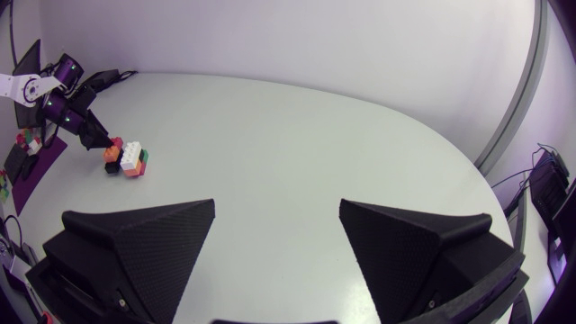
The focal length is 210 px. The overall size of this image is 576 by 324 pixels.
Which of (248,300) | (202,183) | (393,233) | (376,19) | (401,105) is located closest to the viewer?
(393,233)

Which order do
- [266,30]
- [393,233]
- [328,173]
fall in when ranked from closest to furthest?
[393,233]
[328,173]
[266,30]

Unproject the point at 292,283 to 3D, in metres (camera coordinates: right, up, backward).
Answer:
(0.018, -0.191, -0.252)

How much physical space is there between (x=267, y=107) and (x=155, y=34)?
25.35 inches

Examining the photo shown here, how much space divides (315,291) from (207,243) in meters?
0.181

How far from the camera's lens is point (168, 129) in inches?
19.22

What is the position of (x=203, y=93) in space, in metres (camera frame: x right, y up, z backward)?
(-0.257, 0.196, -0.636)

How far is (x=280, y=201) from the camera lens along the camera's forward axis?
359 mm

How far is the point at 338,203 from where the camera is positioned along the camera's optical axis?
36.0cm

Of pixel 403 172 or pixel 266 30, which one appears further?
pixel 266 30

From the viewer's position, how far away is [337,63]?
0.618 meters

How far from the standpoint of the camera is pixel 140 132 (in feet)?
1.556

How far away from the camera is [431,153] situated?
48.5 cm

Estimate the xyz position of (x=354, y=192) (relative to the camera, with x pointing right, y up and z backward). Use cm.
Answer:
(14.5, -8.0, -37.9)

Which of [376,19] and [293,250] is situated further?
[376,19]

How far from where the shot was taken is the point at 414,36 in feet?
1.544

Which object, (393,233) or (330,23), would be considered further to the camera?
(330,23)

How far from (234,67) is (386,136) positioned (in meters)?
0.580

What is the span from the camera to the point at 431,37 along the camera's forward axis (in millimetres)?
447

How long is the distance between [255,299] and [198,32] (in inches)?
32.37

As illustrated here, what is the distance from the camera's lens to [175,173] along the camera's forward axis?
385 millimetres

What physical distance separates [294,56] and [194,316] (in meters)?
0.725

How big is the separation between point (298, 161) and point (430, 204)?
0.321 metres
